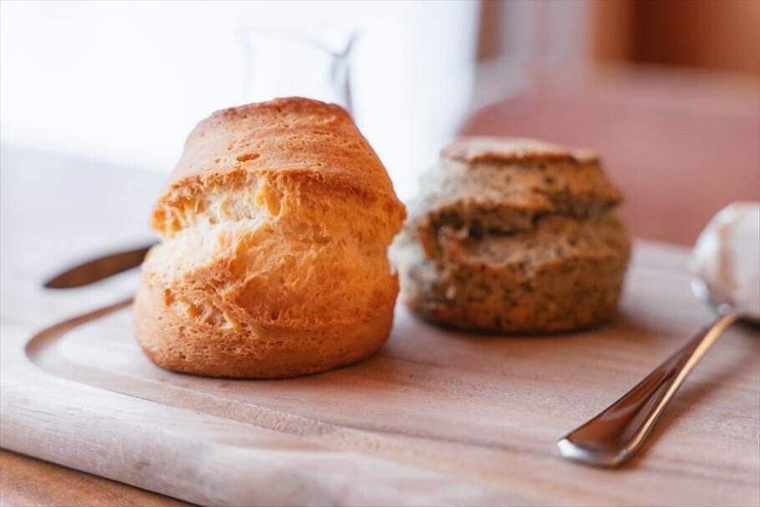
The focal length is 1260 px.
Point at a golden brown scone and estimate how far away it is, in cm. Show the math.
Position in the image: (270, 245)
Edge pixels: (210, 373), (337, 108)
Size in pixels = sqrt((337 - 210)**2 + (373 - 108)**2) = 294 px
Actual size ~ 7.0 cm
Depth = focal length * actual size / size in pixels = 1260 * 7.0 / 294 = 30.0 cm
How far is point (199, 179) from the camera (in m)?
0.30
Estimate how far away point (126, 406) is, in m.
0.28
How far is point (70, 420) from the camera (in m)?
0.28
